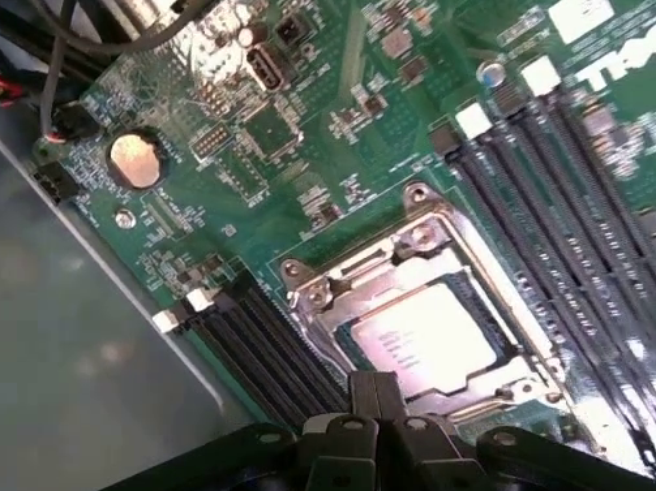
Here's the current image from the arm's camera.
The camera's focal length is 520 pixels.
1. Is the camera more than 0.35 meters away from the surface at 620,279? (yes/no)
no
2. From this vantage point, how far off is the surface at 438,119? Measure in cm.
15.9 centimeters
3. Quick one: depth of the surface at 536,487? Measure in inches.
3.6 inches
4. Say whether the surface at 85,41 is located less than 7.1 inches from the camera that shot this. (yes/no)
yes
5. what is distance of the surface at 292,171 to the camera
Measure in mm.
178 millimeters
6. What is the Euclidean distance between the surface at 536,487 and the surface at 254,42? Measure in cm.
13.4 centimeters
